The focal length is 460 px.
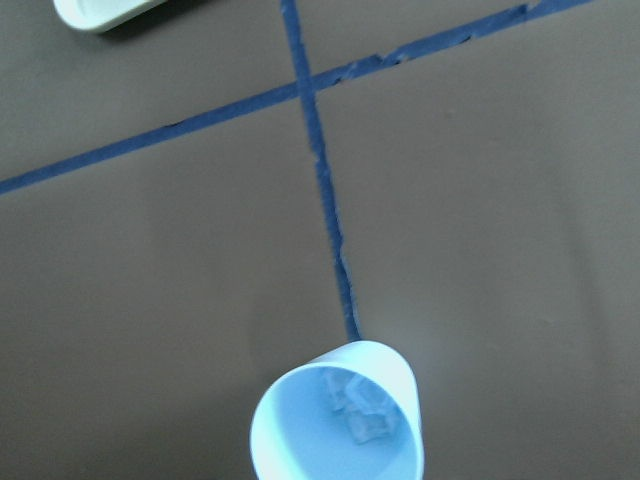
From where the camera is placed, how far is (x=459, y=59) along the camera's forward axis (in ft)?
0.849

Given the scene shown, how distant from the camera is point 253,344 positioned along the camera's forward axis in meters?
0.300

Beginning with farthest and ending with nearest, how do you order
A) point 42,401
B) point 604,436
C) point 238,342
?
1. point 42,401
2. point 238,342
3. point 604,436

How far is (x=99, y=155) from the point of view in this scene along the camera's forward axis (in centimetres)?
33.0

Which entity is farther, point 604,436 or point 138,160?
point 138,160

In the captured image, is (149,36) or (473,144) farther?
(149,36)

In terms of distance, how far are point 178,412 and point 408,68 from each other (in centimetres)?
26.9

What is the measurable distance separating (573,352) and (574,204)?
7.9 centimetres

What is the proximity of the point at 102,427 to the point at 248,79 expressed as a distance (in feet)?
0.881

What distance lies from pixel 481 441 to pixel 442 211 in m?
0.132

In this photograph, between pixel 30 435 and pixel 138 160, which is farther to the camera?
pixel 30 435

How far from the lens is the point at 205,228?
308mm

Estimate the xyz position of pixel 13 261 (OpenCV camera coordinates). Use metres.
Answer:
(-0.238, 0.018, 0.357)

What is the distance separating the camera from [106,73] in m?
0.326

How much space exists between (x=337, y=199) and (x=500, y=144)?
0.318 feet

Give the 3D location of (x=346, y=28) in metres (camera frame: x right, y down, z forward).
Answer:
(0.015, -0.126, 0.277)

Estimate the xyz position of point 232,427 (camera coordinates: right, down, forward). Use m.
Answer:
(-0.059, 0.125, 0.307)

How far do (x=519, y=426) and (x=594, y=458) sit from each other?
40mm

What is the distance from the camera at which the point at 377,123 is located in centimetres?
27.3

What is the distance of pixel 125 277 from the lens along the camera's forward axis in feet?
1.074

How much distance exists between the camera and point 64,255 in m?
0.342

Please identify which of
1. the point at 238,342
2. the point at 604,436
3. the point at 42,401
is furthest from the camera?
the point at 42,401

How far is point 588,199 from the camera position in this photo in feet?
0.797
